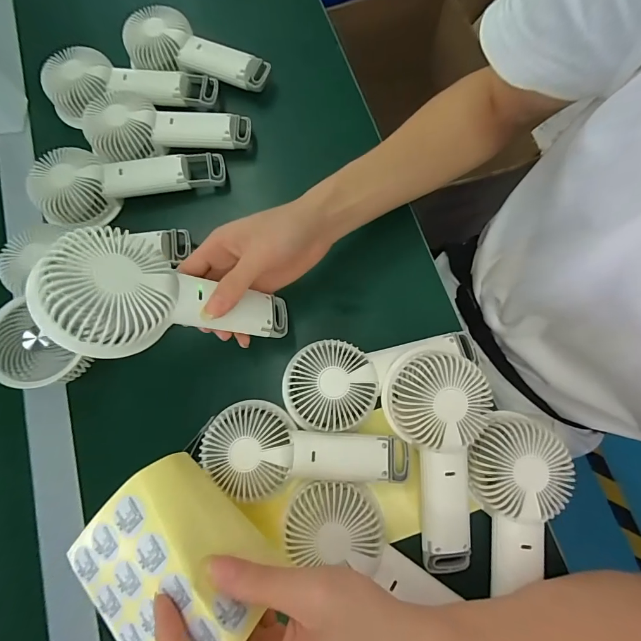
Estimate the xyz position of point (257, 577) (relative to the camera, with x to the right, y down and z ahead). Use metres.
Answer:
(-0.036, 0.148, 0.209)

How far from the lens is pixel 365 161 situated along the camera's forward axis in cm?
33.9

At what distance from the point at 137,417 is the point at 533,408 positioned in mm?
494

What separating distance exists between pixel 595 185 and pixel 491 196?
519 millimetres

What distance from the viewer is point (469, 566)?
11.95 inches

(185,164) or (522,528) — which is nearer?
(522,528)

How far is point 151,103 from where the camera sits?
1.389ft

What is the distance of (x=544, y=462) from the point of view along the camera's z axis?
0.293 metres

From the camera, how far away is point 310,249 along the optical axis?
313mm

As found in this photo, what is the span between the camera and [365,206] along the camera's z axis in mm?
336

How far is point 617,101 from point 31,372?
470 millimetres

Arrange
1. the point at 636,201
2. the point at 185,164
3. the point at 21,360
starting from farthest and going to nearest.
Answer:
the point at 185,164, the point at 21,360, the point at 636,201

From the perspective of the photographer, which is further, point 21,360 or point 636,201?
point 21,360

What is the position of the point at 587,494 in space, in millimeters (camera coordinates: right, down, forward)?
(748, 487, 1011)

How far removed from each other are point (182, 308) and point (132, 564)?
0.535ft

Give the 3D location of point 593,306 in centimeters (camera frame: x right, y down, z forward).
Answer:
(21.4, -1.1, 28.3)

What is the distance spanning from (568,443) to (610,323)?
22.3 centimetres

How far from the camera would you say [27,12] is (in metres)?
0.612

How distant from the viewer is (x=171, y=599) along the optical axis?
0.201 m

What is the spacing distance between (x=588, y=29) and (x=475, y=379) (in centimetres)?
23.4

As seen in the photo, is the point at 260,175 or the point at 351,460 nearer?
the point at 351,460

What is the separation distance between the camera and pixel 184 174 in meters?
0.396

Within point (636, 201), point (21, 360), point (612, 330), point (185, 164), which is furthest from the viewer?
point (185, 164)
